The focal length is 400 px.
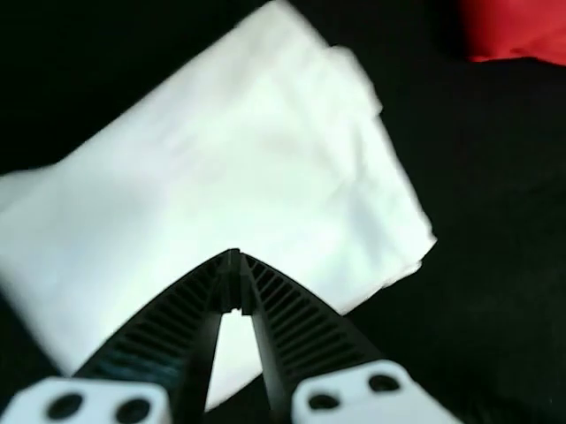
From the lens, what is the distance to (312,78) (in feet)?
0.738

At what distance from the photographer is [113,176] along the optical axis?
8.79 inches

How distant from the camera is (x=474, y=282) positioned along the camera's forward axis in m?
0.227

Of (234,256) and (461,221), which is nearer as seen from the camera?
(234,256)

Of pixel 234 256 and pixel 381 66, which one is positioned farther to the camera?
pixel 381 66

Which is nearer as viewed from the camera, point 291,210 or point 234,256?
point 234,256

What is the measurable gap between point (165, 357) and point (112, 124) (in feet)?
0.568

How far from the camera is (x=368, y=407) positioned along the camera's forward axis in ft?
0.239

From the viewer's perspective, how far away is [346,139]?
0.734 ft

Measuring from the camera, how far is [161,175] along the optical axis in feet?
0.733

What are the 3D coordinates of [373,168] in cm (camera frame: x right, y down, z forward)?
(5.1, -2.5, 22.4)

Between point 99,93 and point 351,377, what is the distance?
0.692 ft

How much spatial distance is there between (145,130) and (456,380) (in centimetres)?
22.5

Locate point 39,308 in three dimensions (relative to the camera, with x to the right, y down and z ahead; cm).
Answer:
(-13.6, 5.4, 22.5)

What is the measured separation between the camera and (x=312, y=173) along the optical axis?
224mm

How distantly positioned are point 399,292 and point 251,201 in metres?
0.098

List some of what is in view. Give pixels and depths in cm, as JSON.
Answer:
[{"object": "red shirt", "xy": [517, 32], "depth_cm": 21.5}, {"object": "white shirt", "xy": [221, 177], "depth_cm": 22.4}]

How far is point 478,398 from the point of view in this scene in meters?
0.228
